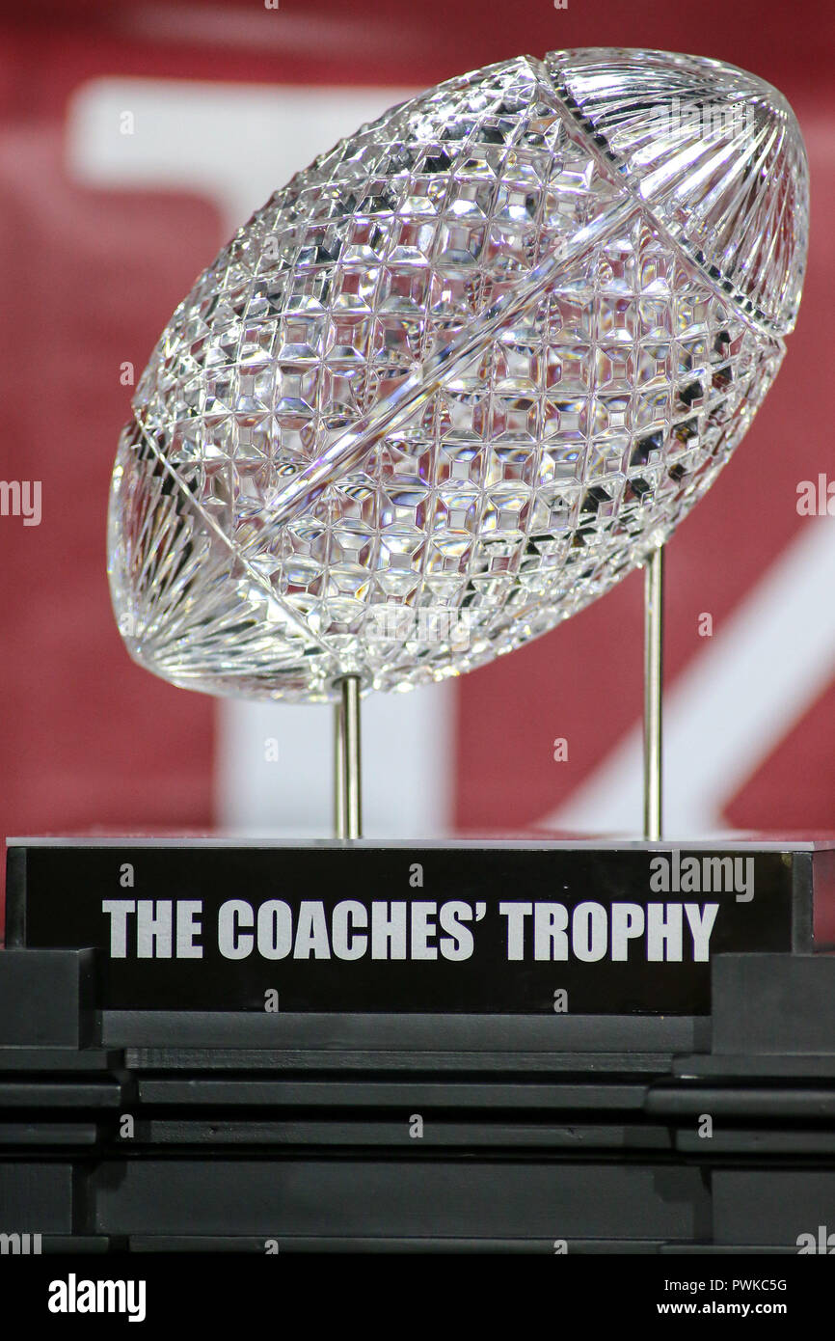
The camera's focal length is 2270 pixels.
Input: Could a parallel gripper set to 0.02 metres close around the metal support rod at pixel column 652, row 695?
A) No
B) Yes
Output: B)
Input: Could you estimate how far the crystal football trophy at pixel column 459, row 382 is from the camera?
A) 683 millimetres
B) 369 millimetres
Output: A)
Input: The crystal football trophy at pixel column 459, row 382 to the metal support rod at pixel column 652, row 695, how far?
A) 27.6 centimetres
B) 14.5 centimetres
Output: B)
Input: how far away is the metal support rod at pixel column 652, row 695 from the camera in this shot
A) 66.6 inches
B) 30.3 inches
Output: B)
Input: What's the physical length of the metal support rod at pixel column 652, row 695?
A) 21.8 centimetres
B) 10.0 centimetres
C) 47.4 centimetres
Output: B)
